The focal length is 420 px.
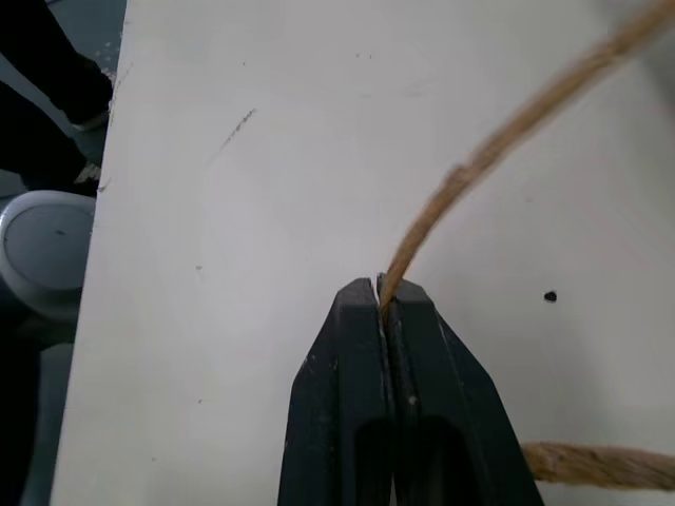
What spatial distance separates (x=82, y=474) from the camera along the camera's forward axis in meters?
0.098

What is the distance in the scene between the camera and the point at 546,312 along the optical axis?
0.105m

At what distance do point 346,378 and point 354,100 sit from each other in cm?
10.9

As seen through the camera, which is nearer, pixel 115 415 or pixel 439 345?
pixel 439 345

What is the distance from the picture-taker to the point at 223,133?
0.144 meters

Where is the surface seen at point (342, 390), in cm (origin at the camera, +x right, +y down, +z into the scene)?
(0.2, 2.1, 6.2)

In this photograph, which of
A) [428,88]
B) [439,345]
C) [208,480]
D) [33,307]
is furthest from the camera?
[33,307]

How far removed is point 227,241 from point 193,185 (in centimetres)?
2.5

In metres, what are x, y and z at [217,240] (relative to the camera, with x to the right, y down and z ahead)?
(-0.034, -0.003, 0.127)

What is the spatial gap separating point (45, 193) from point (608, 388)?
0.322 metres

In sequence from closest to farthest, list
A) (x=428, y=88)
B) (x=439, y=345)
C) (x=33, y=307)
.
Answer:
(x=439, y=345) → (x=428, y=88) → (x=33, y=307)

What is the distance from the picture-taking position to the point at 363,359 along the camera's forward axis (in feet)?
0.218

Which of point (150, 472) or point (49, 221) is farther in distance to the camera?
point (49, 221)

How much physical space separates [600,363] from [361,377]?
7.2 cm

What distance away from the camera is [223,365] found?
111 millimetres

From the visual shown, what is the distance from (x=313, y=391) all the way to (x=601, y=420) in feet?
0.227

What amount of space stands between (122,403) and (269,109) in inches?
4.07

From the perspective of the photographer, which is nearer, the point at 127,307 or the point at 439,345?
the point at 439,345

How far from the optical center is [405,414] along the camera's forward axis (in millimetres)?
60

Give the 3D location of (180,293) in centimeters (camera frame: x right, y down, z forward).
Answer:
(-4.3, 1.2, 11.9)

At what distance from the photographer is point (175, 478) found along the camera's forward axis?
0.100 meters

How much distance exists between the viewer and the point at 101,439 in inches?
4.01

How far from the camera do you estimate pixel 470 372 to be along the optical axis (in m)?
0.067
